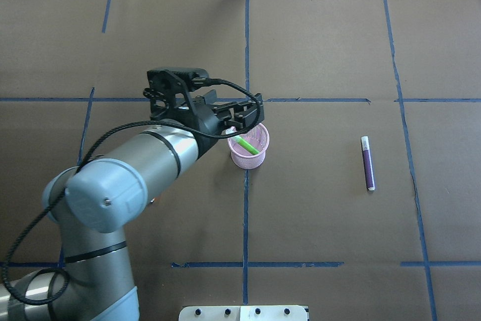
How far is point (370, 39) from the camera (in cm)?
97.3
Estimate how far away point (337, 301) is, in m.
0.732
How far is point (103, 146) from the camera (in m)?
0.848
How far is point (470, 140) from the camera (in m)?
0.862
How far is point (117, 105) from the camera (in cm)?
88.8
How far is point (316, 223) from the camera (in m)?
0.786
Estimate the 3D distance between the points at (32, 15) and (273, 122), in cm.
74.9
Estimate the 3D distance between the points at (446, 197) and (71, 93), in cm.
96.1
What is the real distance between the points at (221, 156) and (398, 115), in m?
0.462
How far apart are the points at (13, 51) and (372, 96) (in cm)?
96.6
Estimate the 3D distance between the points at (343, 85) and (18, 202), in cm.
83.2
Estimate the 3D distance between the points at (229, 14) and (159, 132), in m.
0.661
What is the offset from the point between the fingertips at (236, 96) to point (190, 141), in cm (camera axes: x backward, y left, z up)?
16.0, 5.1, -7.8
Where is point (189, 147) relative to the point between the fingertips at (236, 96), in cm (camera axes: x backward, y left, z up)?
16.3, 5.2, -8.6
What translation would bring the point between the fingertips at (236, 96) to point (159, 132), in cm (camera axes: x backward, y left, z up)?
17.8, 8.6, -6.7
